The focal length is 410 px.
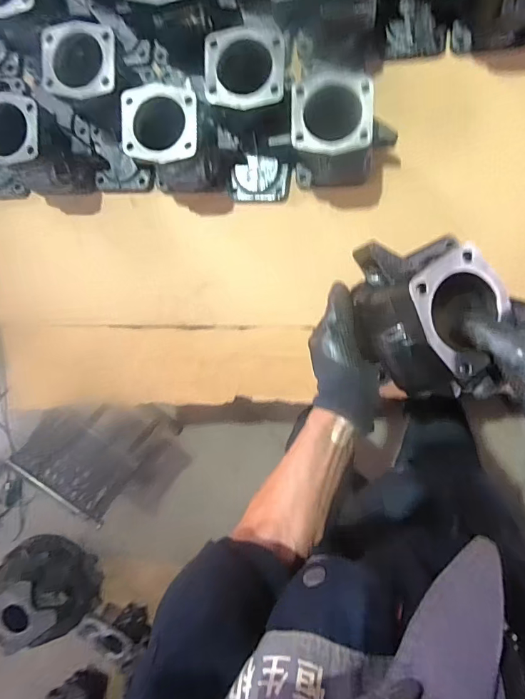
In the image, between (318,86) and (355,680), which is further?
(318,86)

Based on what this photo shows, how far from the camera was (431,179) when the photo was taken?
62.3 cm

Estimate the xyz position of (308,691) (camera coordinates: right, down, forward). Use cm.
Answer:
(2.4, 17.3, 20.9)

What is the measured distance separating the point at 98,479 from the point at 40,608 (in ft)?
1.940

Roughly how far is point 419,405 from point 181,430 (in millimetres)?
846

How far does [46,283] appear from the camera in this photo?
0.743 m

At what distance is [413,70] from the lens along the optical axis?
0.598 metres

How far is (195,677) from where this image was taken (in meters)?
0.230

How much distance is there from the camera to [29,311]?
0.755 meters

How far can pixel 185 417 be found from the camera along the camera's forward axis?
1439 millimetres

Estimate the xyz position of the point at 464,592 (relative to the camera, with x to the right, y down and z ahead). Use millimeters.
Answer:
(112, 135, 226)

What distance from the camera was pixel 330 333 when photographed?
1.368 feet

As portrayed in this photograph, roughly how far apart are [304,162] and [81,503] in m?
1.068

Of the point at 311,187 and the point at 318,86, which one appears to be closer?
the point at 318,86

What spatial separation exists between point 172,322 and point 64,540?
117.8cm

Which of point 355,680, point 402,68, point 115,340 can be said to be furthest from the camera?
point 115,340

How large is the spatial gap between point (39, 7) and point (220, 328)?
1.704 feet

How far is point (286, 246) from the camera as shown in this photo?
655 millimetres

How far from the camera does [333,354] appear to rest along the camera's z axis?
40.9cm

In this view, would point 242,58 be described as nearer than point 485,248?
Yes

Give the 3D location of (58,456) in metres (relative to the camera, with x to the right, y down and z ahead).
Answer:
(-0.568, 0.297, 1.182)

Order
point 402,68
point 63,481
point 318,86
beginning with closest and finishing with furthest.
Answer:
point 318,86 → point 402,68 → point 63,481

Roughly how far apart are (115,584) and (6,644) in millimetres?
374
